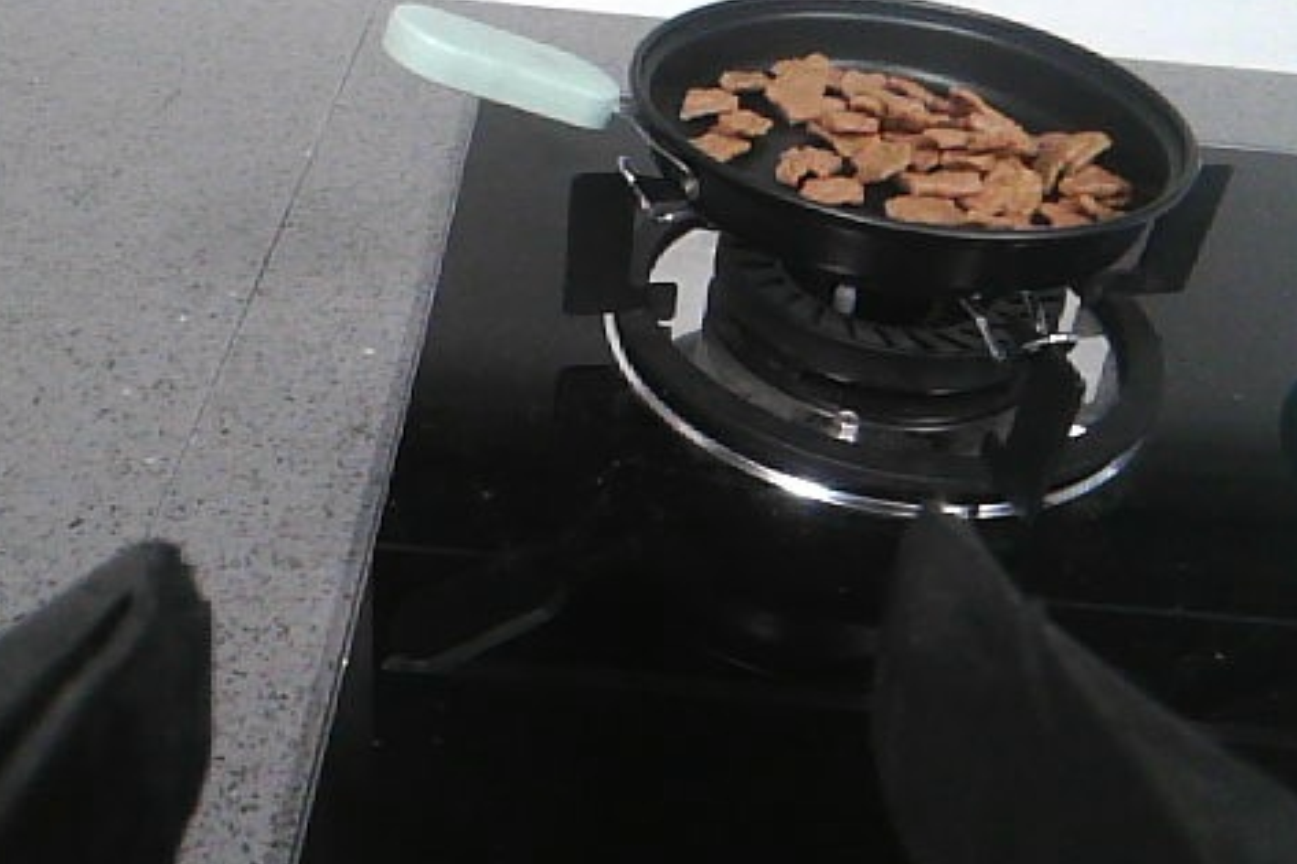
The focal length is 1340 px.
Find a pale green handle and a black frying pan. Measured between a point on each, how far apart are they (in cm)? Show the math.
Pale green handle: pixel (456, 50), depth ≈ 33.3 cm
Black frying pan: pixel (1043, 78), depth ≈ 44.9 cm
Gap in the image plane ≈ 18.5 cm
Depth gap = 44.9 - 33.3 = 11.6 cm
Distance = sqrt(gap in the image plane^2 + depth gap^2) = sqrt(18.5^2 + 11.6^2) = 21.8 cm
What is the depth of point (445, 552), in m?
0.356
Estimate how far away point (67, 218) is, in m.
0.478
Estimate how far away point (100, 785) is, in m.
0.088
